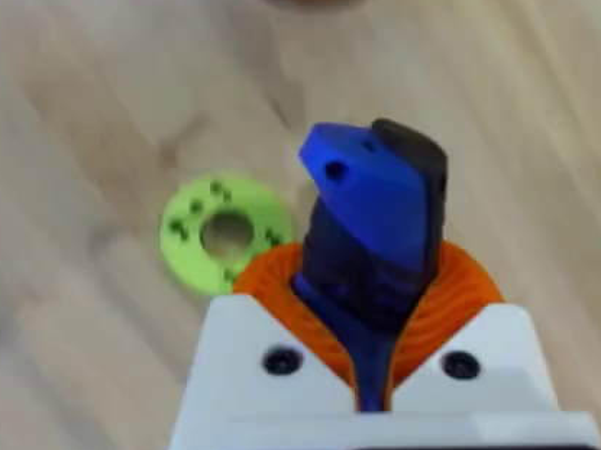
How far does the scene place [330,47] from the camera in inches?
15.81

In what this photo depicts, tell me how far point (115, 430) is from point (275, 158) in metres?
0.224

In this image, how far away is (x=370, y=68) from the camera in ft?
1.334

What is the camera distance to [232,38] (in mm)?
390

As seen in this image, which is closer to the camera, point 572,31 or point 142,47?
point 142,47

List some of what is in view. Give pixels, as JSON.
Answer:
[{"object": "black band", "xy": [349, 261]}]

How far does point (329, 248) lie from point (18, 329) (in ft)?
0.970

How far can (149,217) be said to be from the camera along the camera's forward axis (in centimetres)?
38.6

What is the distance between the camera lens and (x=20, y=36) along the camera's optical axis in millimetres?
369

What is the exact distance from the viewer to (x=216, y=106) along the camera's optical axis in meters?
0.390

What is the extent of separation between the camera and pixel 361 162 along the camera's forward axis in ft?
0.513

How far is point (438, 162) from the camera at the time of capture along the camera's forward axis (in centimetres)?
15.9

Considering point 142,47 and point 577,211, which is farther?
point 577,211

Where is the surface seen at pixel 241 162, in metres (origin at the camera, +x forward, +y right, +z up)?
(0.394, -0.043, 0.046)

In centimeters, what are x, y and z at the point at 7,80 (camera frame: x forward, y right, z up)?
(36.9, -19.1, 9.6)

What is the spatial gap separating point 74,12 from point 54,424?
282mm

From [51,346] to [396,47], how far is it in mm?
331

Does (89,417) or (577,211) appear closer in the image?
(89,417)
